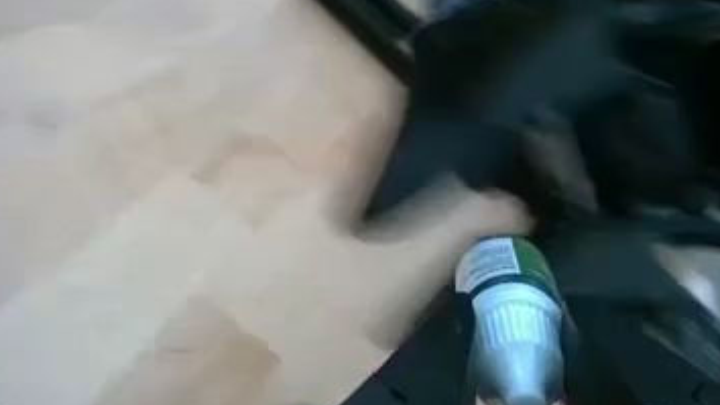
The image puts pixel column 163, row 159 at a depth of 13.2 inches.
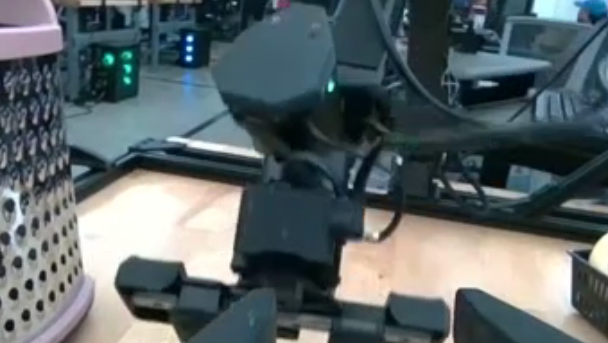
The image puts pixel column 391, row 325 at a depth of 11.7 inches.
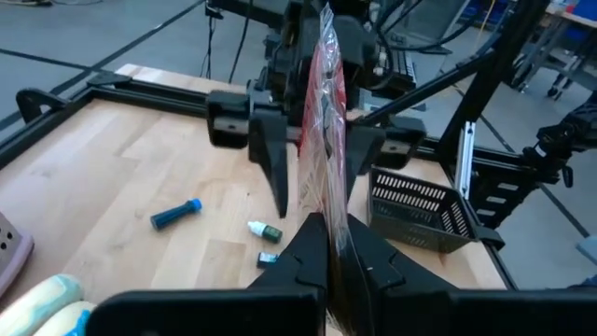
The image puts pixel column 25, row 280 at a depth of 12.1 inches.
